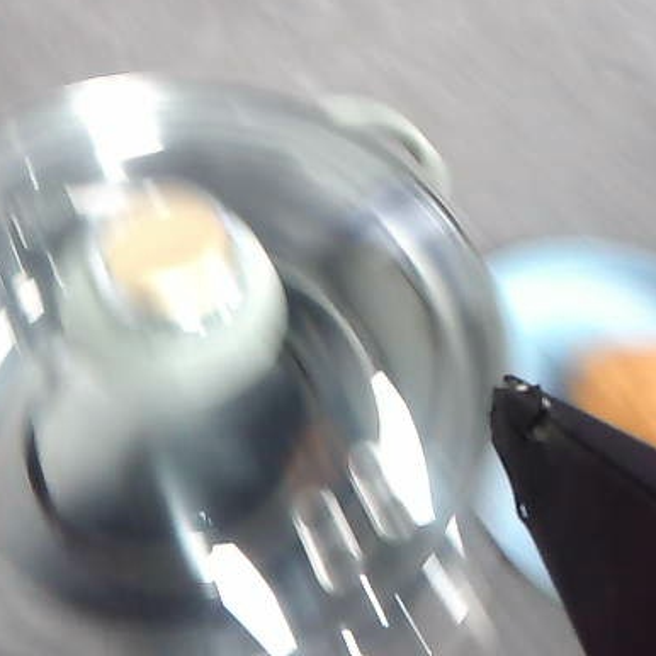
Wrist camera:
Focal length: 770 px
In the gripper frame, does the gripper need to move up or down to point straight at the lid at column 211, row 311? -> Down.
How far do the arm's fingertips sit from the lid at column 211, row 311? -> About 101mm.
